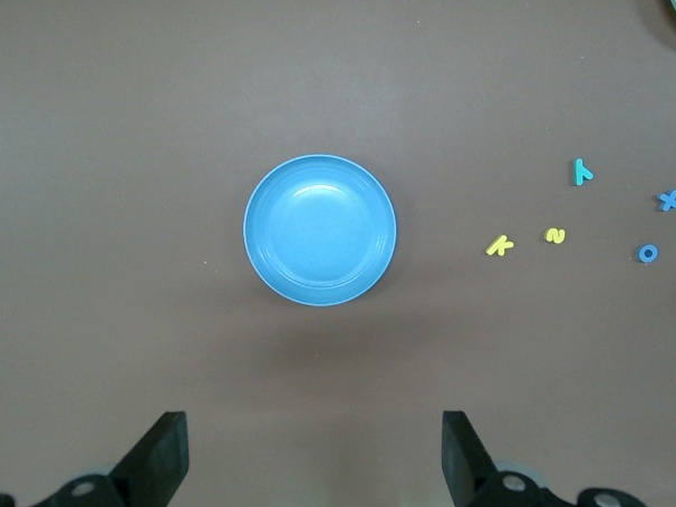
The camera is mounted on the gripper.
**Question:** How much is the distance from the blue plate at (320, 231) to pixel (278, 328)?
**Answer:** Best guess: 151 mm.

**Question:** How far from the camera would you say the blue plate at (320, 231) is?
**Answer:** It's about 577 mm away.

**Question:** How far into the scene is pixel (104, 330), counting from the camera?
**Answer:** I'd say 611 mm.

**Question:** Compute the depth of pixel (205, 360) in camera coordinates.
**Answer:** 617 mm.

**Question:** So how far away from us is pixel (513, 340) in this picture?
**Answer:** It's 609 mm away.

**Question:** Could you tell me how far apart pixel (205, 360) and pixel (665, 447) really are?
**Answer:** It comes to 696 mm.

